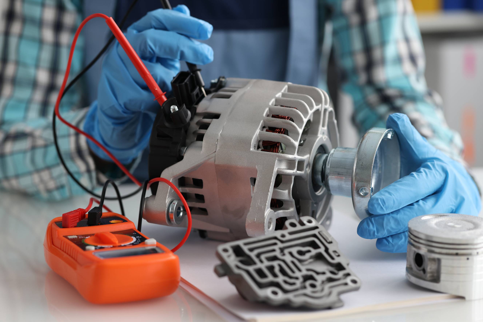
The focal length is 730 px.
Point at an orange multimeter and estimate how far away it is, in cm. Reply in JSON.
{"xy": [110, 259], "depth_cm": 52.5}
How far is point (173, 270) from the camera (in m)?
0.537
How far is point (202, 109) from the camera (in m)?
0.635
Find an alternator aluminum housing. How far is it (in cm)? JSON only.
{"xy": [243, 165], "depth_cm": 59.5}
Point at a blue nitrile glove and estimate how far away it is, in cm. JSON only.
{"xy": [128, 87], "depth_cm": 73.1}
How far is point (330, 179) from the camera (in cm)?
61.7
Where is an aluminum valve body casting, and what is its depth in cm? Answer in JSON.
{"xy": [289, 267], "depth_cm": 52.7}
